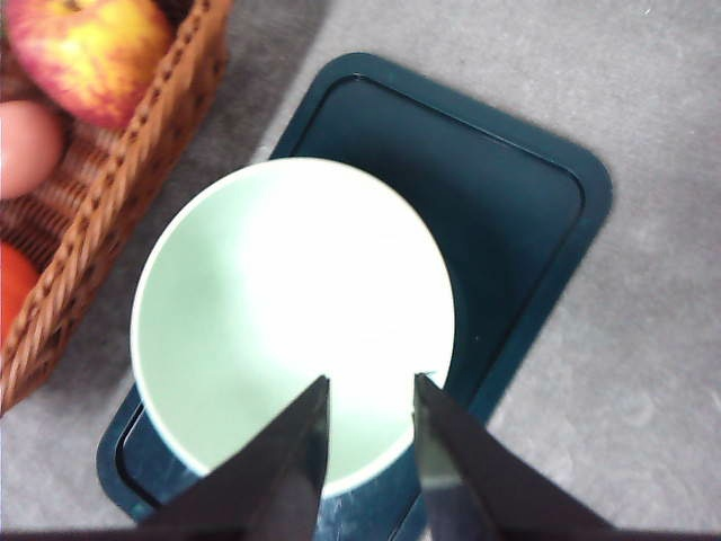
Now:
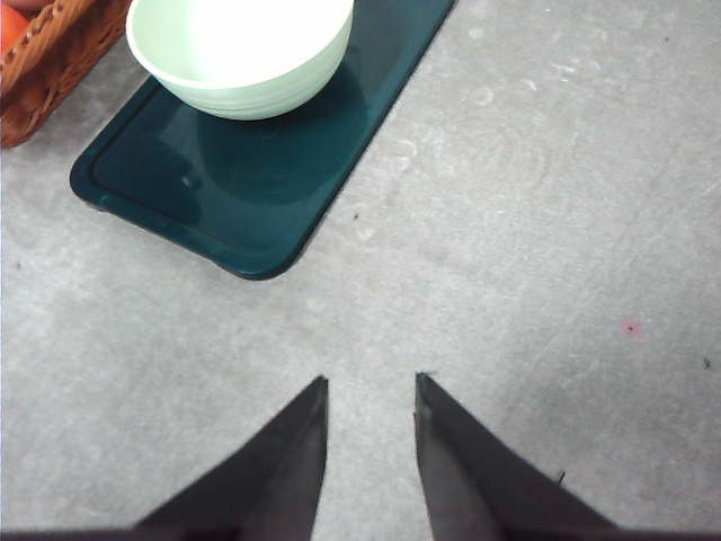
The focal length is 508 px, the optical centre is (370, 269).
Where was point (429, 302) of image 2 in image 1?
out of view
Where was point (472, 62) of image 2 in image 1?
[626, 338]
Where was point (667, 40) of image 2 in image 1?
out of view
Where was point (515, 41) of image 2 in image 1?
[700, 305]
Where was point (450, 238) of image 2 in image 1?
out of view
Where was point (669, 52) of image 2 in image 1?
out of view
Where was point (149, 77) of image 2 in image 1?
hidden
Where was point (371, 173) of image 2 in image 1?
hidden
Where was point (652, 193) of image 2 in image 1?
out of view
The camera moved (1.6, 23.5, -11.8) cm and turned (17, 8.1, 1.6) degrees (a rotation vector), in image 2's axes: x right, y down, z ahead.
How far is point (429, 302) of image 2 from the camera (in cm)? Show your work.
Match in image 1: out of view, so can't triangulate
Depth ≈ 27.5 cm
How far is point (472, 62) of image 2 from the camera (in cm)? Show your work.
Match in image 1: (626, 338)
Lens distortion: small
Corrected for the turn = (626, 338) rotated by (-17, -8.1, -1.6) degrees = (562, 487)
Disparity in y = 487 - 62 = 425 px
Pixels from centre = 487 - 269 = 218 px
Depth = (focal length · move down - pixels from centre · move ahead) / disparity = (508 · 23.5 - 218 · (-11.8)) / 425 = (11938 - (-2572.4)) / 425 = 14510.4 / 425 = 34.1 cm
